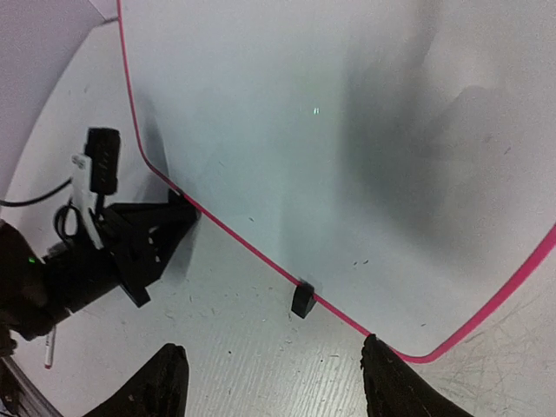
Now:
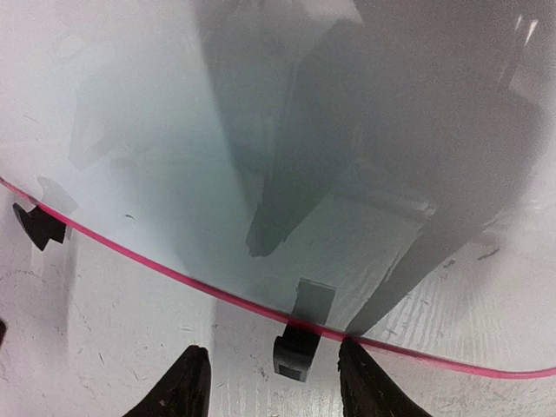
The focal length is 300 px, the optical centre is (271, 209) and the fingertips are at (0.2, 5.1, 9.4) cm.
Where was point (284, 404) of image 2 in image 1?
[296, 335]
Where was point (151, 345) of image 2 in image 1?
[230, 294]
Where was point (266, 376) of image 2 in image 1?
[290, 318]
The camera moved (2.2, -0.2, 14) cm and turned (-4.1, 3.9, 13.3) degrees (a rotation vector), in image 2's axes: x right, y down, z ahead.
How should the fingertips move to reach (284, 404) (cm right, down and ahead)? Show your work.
In image 1: (296, 335)
Lens distortion: too large to triangulate
Depth ≈ 11.7 cm
Right of the camera ≈ 0.6 cm
Down from the camera ≈ 8.9 cm
Offset = (right, down, depth) - fingertips = (0.6, 8.9, 11.7) - (0.2, 5.1, 9.4) = (0.4, 3.8, 2.3) cm
Is that point where the fingertips would close? no
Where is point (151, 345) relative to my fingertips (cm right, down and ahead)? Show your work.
In image 1: (230, 294)
Lens distortion: too large to triangulate
Depth ≈ 13.7 cm
Right of the camera ≈ -6.3 cm
Down from the camera ≈ 7.1 cm
Offset = (right, down, depth) - fingertips = (-6.3, 7.1, 13.7) - (0.2, 5.1, 9.4) = (-6.5, 2.0, 4.3) cm
Is that point where the fingertips would close? no
